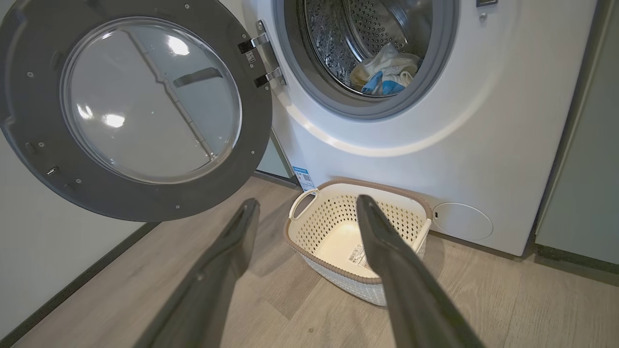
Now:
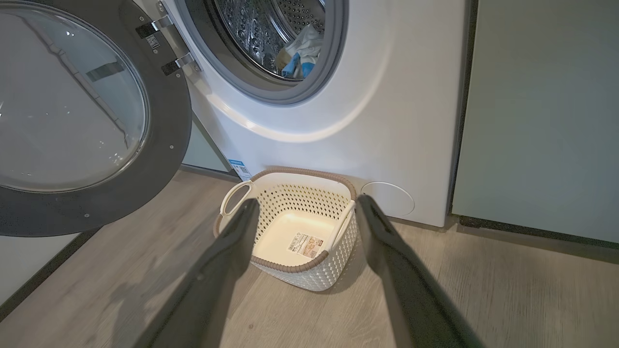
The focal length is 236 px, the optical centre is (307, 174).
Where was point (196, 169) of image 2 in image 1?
[256, 173]
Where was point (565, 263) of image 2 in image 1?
out of view
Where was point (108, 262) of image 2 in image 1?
[172, 250]
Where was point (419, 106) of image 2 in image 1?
[519, 131]
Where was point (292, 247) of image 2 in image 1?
[352, 258]
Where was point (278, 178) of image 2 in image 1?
[343, 189]
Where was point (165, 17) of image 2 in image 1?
[263, 35]
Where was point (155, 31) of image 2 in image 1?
[253, 47]
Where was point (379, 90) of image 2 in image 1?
[476, 112]
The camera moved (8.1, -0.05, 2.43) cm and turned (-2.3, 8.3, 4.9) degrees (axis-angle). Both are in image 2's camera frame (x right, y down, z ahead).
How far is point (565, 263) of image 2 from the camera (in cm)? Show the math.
Match in image 1: out of view, so can't triangulate
Depth by eye ≈ 39.0 cm
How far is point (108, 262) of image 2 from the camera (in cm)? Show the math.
Match in image 1: (172, 250)
Lens distortion: too large to triangulate
Depth by eye ≈ 80.3 cm
